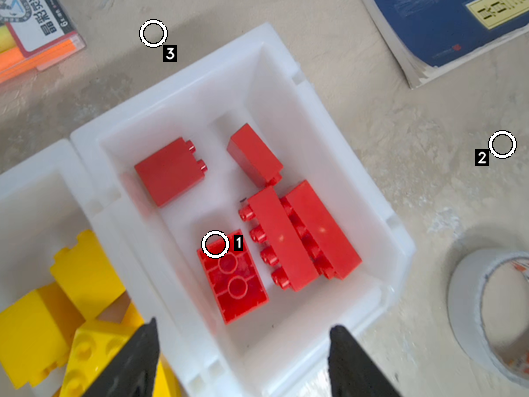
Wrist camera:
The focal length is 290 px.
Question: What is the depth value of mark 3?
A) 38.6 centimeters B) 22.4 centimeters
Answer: B)

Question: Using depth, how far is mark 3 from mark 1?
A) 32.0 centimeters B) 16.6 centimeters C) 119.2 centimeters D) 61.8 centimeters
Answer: B)

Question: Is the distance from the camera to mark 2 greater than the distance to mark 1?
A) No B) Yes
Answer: B)

